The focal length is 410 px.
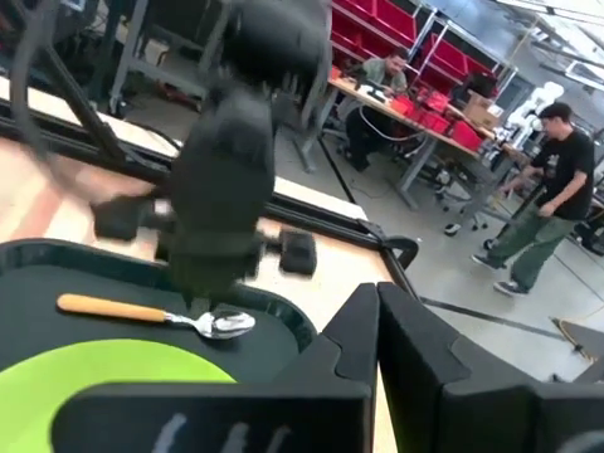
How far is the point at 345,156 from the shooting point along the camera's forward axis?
12.707ft

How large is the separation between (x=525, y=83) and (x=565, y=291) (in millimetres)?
2401

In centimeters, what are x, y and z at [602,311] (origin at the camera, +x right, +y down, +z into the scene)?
(292.9, 83.0, 370.8)

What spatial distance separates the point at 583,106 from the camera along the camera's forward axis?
174.82 inches

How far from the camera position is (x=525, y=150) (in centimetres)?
325.6

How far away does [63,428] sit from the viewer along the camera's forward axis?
0.124ft

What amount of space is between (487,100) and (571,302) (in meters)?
2.023

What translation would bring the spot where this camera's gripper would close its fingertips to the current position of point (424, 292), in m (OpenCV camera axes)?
(0.748, 0.393, 2.369)

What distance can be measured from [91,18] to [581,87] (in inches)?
190.56

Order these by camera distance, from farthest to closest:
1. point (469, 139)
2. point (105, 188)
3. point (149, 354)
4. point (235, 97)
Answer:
point (469, 139) > point (105, 188) > point (149, 354) > point (235, 97)

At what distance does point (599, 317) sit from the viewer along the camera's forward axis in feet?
11.658

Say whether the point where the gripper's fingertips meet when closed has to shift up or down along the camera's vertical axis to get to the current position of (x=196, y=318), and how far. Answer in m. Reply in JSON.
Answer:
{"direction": "down", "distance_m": 0.081}

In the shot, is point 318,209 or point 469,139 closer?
point 318,209

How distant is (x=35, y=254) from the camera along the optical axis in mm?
414

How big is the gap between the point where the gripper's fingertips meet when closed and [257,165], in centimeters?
14.3

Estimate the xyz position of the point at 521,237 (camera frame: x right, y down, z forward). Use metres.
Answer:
(1.786, 0.087, 3.157)

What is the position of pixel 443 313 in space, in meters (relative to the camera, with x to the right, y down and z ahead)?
(0.848, 0.523, 2.362)

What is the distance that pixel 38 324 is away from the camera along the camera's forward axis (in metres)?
0.369

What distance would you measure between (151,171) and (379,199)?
295.4cm

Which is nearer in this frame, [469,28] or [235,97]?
[235,97]

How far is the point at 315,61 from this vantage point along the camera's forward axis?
10.58 inches

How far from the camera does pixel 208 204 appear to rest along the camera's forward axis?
24.2 cm

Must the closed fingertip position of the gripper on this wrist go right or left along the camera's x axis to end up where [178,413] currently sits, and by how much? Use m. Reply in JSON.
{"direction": "left", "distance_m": 0.030}

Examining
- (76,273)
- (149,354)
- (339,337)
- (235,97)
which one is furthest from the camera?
(76,273)

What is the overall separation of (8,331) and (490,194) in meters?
3.752

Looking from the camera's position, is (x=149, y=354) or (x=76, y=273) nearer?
(x=149, y=354)

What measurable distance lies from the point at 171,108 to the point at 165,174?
8.502ft
